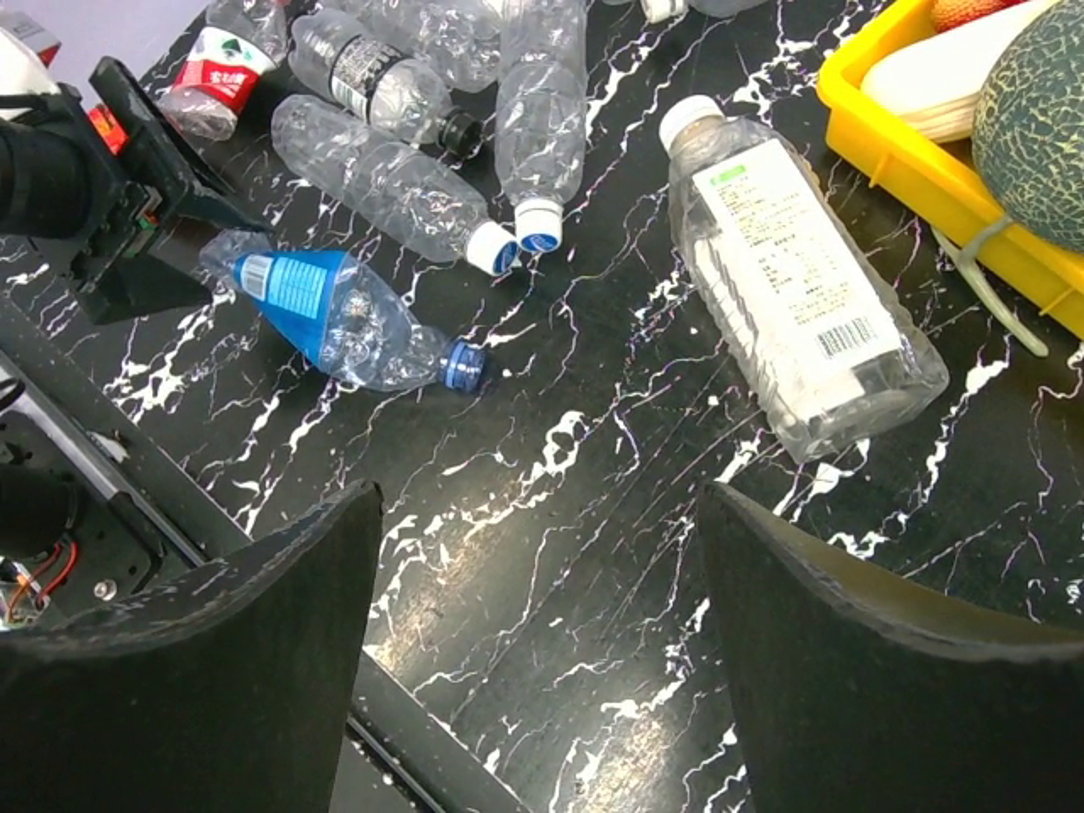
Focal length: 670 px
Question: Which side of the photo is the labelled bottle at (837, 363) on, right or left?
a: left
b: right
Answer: b: right

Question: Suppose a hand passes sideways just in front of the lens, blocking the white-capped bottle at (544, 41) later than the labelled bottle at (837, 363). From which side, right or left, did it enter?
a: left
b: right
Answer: b: right

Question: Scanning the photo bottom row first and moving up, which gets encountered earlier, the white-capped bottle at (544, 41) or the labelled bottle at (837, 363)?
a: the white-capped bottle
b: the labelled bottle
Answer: b: the labelled bottle

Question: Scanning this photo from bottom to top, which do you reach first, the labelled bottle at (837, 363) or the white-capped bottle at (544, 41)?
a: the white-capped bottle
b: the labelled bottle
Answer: b: the labelled bottle

